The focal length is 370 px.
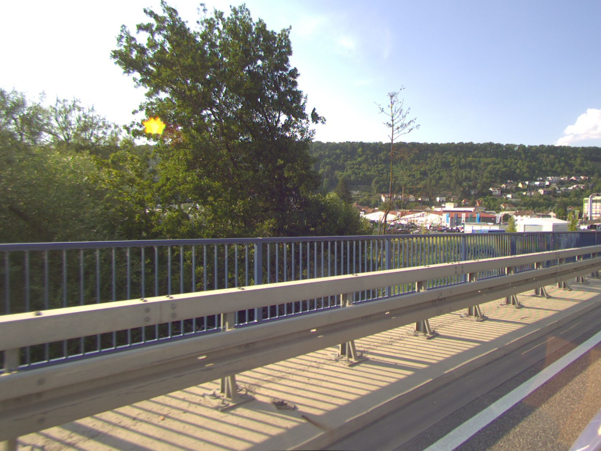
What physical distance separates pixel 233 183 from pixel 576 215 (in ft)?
162

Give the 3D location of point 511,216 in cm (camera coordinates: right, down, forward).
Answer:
(2835, -119, 4900)

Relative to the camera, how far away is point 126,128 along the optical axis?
1353 centimetres

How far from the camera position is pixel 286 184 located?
18569 mm

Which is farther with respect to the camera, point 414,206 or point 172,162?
point 414,206

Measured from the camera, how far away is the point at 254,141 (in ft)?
58.8

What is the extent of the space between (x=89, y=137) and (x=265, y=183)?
2827 cm

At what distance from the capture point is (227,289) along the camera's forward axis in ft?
46.5

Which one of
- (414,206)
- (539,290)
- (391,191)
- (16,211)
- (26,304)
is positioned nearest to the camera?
(539,290)

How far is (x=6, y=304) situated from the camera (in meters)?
13.7

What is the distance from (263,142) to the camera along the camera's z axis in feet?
57.9

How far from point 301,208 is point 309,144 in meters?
3.27

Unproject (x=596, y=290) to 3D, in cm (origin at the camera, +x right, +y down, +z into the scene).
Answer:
(617, 130, 753)

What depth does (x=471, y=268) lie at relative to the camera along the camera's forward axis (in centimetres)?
522

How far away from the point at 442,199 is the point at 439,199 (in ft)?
2.38

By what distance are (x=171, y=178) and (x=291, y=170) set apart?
5726 mm

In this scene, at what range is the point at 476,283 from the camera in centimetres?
788

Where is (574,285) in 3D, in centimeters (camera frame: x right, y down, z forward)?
(609, 128, 805)

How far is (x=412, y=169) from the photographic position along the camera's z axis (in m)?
22.2

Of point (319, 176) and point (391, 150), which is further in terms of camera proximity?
point (391, 150)

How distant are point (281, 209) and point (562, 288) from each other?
529 inches

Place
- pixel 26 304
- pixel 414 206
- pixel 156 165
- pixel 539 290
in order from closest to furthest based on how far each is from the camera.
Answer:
pixel 539 290 < pixel 26 304 < pixel 156 165 < pixel 414 206

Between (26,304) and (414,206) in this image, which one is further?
(414,206)
